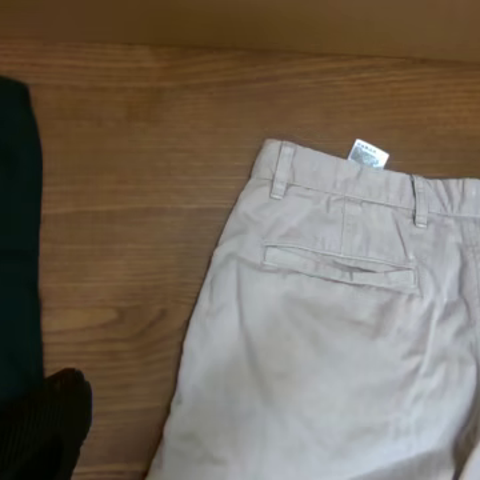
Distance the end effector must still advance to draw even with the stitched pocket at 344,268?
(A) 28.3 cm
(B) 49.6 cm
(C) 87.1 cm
A

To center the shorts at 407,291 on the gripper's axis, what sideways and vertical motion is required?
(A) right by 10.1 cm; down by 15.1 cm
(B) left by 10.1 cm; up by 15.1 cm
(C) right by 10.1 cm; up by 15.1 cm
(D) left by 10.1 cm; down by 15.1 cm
A

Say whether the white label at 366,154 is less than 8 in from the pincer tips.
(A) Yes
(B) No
B

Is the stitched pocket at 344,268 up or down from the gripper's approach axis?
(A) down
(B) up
A

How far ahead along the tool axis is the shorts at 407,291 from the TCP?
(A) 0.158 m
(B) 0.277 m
B

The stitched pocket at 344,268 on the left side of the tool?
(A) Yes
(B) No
B

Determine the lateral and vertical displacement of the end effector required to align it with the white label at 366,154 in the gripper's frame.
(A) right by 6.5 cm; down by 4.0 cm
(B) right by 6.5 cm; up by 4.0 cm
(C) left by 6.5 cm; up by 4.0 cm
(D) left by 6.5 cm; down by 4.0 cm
A

